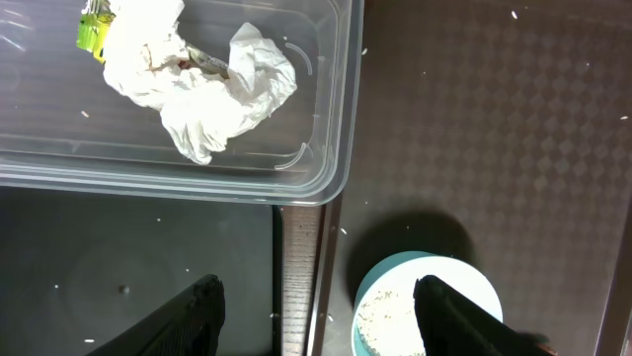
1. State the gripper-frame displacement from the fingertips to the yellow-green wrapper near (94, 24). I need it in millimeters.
152 mm left, 71 mm up, 168 mm forward.
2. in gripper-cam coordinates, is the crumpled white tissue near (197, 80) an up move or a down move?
Up.
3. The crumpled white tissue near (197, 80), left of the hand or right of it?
Left.
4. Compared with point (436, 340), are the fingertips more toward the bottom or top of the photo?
Top.
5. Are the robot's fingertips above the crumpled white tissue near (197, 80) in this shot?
No.
